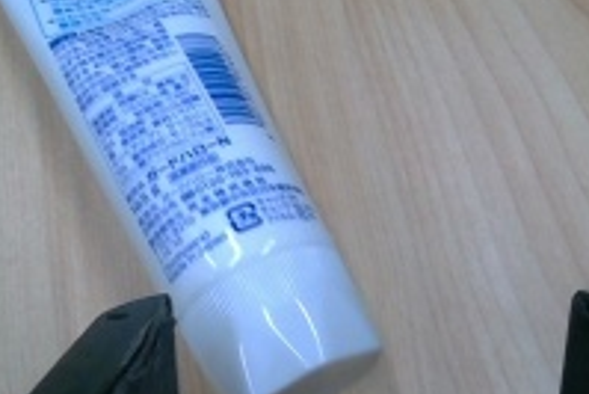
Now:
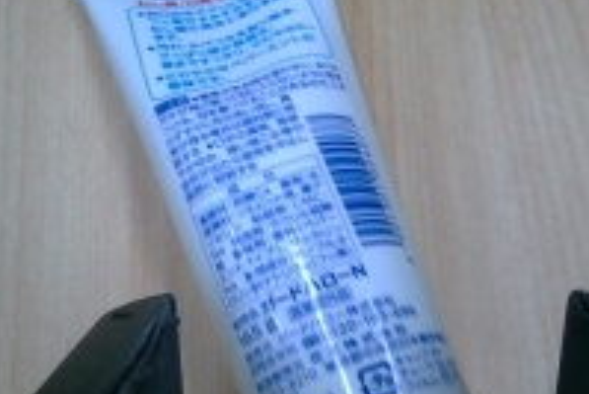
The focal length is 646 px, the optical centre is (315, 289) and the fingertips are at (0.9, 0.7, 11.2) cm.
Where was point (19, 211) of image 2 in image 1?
out of view
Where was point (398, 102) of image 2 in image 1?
[264, 37]
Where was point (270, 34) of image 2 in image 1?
out of view
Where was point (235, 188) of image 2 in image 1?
[119, 93]
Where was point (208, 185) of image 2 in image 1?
[97, 94]
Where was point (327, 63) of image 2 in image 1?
out of view
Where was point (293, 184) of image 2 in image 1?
[167, 85]
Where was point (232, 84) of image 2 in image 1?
[113, 20]
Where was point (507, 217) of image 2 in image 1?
[366, 120]
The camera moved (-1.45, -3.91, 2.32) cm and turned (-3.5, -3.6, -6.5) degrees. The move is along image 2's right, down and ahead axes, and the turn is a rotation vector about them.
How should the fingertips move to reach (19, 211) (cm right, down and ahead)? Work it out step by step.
Match in image 1: out of view, so can't triangulate
Depth ≈ 14.8 cm
Right of the camera = (x - centre x) × depth / focal length = (19 - 315) × 14.8 / 646 = -6.8 cm
Down from the camera = (y - centre y) × depth / focal length = (211 - 289) × 14.8 / 646 = -1.8 cm
Offset = (right, down, depth) - fingertips = (-6.8, -1.8, 14.8) - (0.9, 0.7, 11.2) = (-7.7, -2.5, 3.6) cm
Is that point where the fingertips would close? no
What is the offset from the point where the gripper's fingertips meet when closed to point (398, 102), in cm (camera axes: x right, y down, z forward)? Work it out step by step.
Match in image 1: (264, 37)
Lens distortion: small
With the camera's turn undone = (264, 37) rotated by (3.5, 3.6, 6.5) degrees = (336, -11)
Shift in y = -11 - 102 = -113 px
Pixels from centre = -11 - 289 = -300 px
Depth = (focal length × move down - pixels from centre × move ahead) / shift = (646 × (-3.91) - (-300) × 2.32) / (-113) = (-2525.86 - (-696)) / (-113) = -1829.86 / (-113) = 16.2 cm
Right of the camera = (x - centre x) × depth / focal length = (398 - 315) × 16.2 / 646 = 2.1 cm
Down from the camera = (y - centre y) × depth / focal length = (102 - 289) × 16.2 / 646 = -4.7 cm
Offset = (right, down, depth) - fingertips = (2.1, -4.7, 16.2) - (0.9, 0.7, 11.2) = (1.2, -5.4, 5.0) cm
Is that point where the fingertips would close? no
